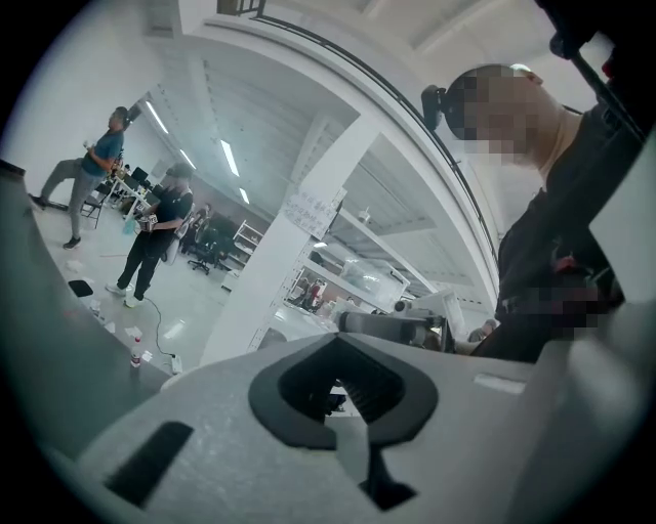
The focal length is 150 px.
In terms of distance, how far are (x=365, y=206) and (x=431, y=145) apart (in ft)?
4.740

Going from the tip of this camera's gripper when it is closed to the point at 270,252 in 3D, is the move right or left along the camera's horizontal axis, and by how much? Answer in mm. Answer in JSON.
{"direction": "left", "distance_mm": 322}

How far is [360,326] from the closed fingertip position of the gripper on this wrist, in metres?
0.047

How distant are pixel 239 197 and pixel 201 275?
8.523 ft

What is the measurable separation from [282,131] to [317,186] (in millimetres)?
1793

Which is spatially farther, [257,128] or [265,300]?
[257,128]

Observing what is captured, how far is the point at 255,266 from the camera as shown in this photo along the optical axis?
2.437 feet

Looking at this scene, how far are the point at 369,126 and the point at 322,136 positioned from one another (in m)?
0.903

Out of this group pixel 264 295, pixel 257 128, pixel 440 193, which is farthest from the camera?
pixel 257 128

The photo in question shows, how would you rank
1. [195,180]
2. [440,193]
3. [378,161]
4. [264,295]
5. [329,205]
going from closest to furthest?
[264,295] → [329,205] → [440,193] → [378,161] → [195,180]

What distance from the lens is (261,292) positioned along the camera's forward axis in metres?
0.760

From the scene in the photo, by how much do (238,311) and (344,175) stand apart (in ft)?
3.371

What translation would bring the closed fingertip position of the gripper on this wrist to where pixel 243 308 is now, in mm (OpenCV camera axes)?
(-459, 197, 612)

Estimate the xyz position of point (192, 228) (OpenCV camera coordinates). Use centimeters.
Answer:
(-389.1, -89.4, 345.7)

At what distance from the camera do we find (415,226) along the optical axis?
213.0 cm

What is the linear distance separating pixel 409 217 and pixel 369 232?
1520 mm

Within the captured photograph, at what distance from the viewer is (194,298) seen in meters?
2.107

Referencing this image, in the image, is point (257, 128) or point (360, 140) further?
point (257, 128)

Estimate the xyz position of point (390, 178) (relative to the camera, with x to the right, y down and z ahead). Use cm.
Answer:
(75.1, -104.2, 176.3)

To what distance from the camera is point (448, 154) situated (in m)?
1.748

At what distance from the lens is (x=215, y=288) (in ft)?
9.724

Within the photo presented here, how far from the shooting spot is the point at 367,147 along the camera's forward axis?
1.003 m

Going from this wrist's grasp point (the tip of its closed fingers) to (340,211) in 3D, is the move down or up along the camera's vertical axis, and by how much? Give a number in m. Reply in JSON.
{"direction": "up", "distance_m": 0.388}

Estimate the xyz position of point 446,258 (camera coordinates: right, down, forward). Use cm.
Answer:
(224.3, -3.9, 260.5)

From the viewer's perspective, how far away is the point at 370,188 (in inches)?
83.07

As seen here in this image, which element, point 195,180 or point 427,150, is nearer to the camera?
point 427,150

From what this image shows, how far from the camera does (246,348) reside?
73.2 centimetres
